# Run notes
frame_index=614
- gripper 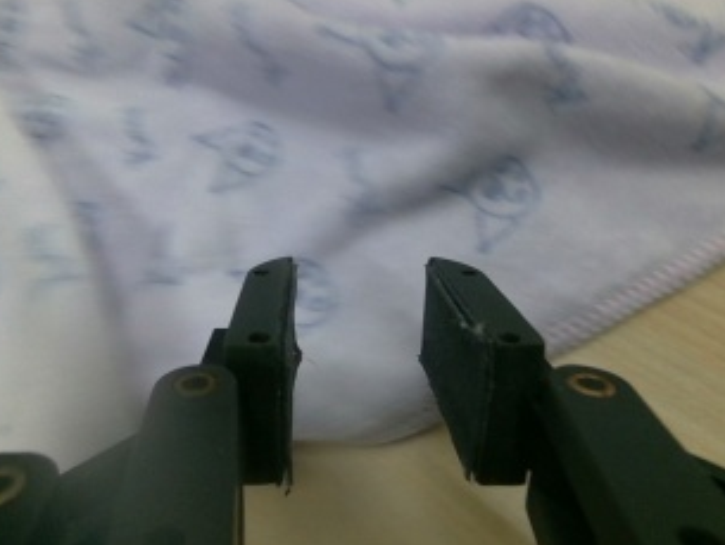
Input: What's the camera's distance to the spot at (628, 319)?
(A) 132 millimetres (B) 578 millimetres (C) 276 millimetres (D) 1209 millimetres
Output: A
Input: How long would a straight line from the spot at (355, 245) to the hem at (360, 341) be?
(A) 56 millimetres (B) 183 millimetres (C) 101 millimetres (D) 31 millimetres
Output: D
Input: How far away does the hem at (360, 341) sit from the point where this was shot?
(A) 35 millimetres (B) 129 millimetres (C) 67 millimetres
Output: B
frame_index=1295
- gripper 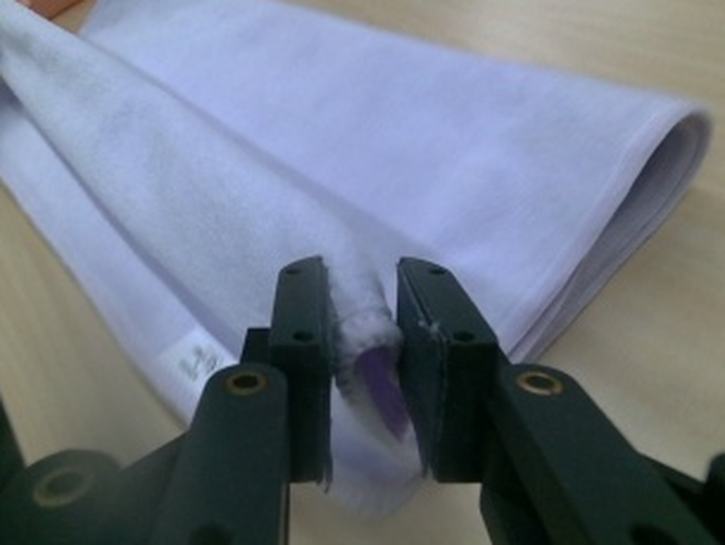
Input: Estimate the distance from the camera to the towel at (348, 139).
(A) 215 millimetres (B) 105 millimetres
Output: A
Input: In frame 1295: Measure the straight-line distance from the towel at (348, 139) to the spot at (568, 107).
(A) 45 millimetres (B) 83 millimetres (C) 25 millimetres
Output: B
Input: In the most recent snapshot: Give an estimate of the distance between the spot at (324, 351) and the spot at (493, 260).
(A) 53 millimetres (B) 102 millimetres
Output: B
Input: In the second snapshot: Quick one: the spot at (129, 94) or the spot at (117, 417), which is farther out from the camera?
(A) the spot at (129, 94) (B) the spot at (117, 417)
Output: A
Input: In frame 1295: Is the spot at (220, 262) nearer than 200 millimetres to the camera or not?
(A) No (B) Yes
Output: B
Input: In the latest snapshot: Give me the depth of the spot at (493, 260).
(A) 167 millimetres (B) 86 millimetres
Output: A
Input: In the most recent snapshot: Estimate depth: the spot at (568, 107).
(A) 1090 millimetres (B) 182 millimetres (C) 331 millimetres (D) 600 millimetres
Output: B
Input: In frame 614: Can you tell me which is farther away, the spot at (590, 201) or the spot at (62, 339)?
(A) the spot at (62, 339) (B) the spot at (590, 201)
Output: B
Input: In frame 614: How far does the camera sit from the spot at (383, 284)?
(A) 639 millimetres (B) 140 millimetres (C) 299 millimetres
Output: B
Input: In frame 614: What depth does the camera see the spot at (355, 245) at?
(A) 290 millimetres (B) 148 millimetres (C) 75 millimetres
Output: B
